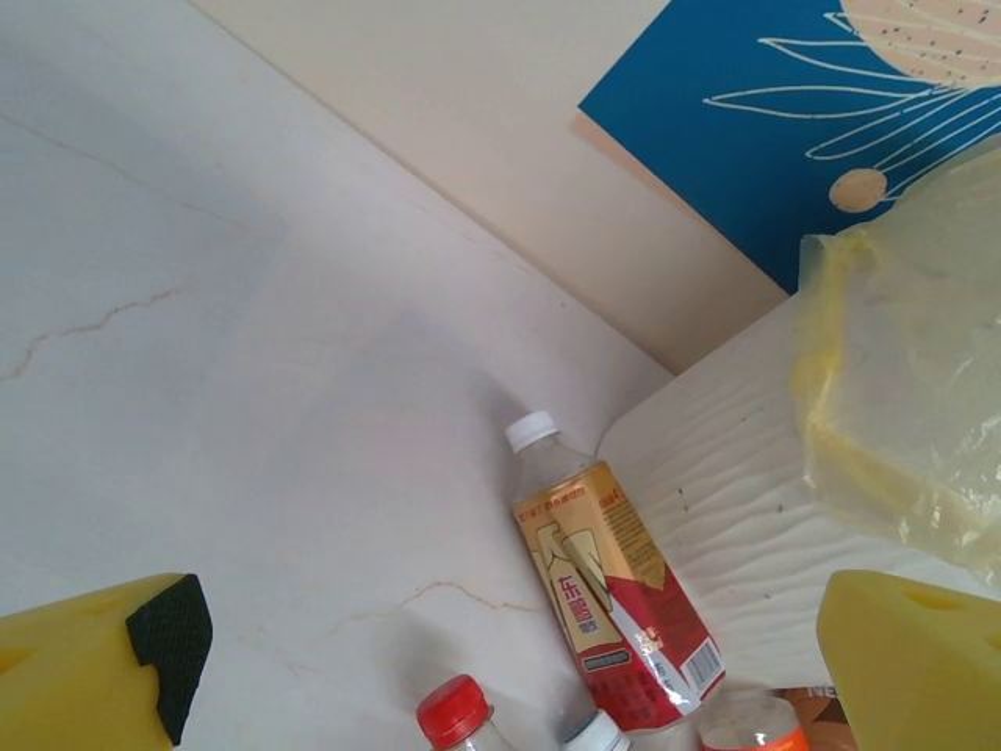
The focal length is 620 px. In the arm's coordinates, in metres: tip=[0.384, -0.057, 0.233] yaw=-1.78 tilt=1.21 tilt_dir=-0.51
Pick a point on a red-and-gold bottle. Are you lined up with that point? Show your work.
Red-and-gold bottle: pixel (602, 579)
Going straight down, the gripper lands at: (164, 749)
Gap right in the image ≈ 0.180 m
Gap up in the image ≈ 0.085 m
Image right, in the arm's axes = (cos(yaw), sin(yaw)) = (cos(-1.78), sin(-1.78)) = (-0.208, -0.978)
Image up, in the arm's axes = (-sin(yaw), cos(yaw)) = (0.978, -0.208)
Move = gap right · image right + gap up · image up = 0.180 · (-0.208, -0.978) + 0.085 · (0.978, -0.208) = (0.046, -0.194) m
Target = tip + move = (0.384, -0.057) + (0.046, -0.194) = (0.430, -0.251) m
Length of the move = √(0.046² + (-0.194)²) = 0.199 m
Lined up (within 0.02 m)? 0.199 ≥ 0.02, so no
